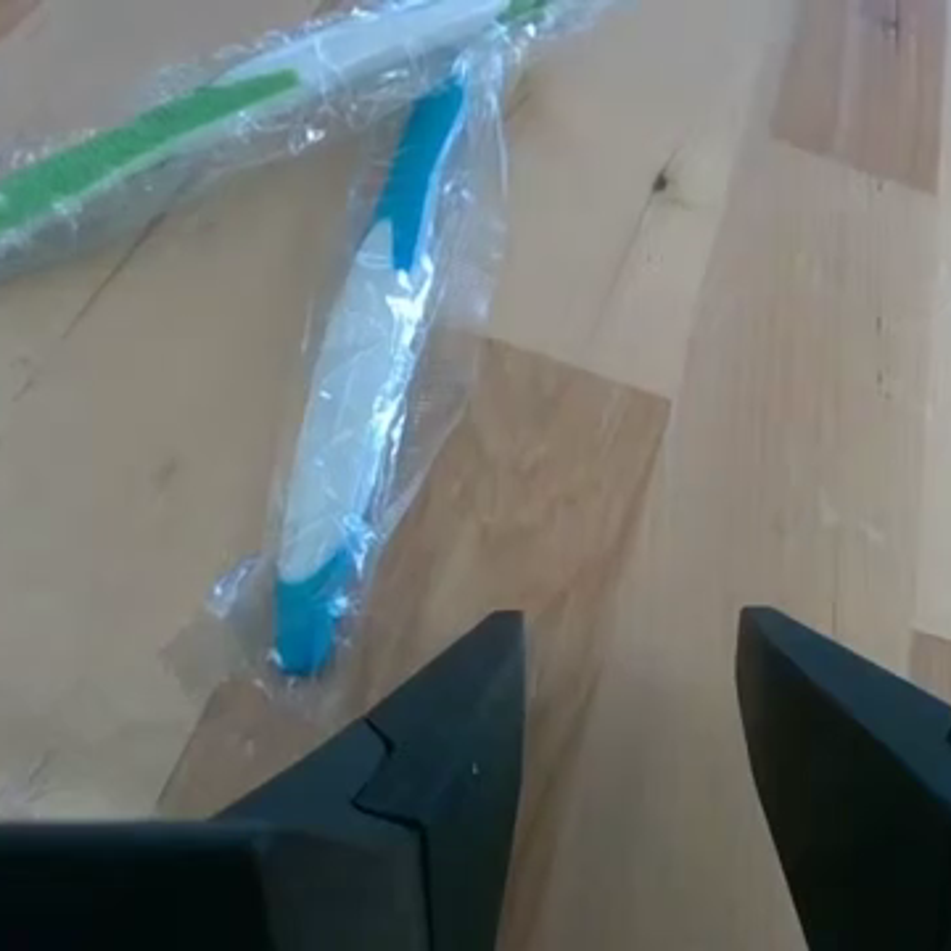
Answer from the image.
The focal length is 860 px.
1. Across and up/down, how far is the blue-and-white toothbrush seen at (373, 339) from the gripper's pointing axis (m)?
Left: 0.038 m, then up: 0.032 m.
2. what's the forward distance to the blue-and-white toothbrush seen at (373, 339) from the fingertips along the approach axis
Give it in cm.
3.1 cm.
